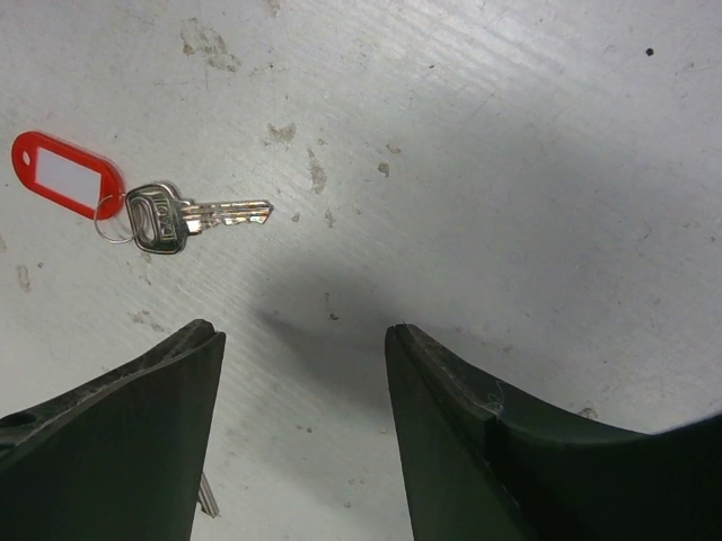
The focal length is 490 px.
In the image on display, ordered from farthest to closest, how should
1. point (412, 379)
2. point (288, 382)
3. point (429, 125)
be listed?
point (288, 382)
point (429, 125)
point (412, 379)

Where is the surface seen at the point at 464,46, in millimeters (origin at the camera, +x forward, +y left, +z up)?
(131, -27, 59)

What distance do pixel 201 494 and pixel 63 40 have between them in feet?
0.59

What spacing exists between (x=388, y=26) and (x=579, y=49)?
48mm

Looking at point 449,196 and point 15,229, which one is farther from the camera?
point 15,229

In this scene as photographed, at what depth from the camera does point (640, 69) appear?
0.12 meters

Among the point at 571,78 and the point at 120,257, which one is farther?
the point at 120,257

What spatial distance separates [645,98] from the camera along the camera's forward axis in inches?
4.97

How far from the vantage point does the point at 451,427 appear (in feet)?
0.28

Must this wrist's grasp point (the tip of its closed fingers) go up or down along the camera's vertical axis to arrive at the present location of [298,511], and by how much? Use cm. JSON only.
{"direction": "down", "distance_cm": 7.6}

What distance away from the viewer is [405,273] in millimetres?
152

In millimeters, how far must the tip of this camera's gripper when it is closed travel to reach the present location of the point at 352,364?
26

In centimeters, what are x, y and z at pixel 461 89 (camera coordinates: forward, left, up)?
(13.4, -2.7, 4.8)

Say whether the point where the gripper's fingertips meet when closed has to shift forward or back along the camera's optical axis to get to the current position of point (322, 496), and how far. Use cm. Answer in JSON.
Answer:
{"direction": "forward", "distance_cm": 3.5}

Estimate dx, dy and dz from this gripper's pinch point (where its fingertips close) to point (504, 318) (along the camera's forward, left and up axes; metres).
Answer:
(0.001, -0.060, 0.004)

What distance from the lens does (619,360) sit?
0.15m

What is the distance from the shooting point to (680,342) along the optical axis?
141 millimetres

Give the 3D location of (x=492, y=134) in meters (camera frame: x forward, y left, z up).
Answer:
(0.136, -0.035, 0.037)

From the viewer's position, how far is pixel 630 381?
0.482 ft

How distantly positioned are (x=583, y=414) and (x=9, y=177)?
21.7cm

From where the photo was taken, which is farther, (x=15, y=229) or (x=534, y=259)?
(x=15, y=229)

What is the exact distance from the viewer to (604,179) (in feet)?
0.44

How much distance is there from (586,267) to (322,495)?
0.12 meters

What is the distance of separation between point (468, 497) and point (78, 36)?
0.571 feet

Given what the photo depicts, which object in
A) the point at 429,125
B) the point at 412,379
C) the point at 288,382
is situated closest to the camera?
the point at 412,379

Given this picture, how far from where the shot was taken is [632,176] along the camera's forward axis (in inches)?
5.18
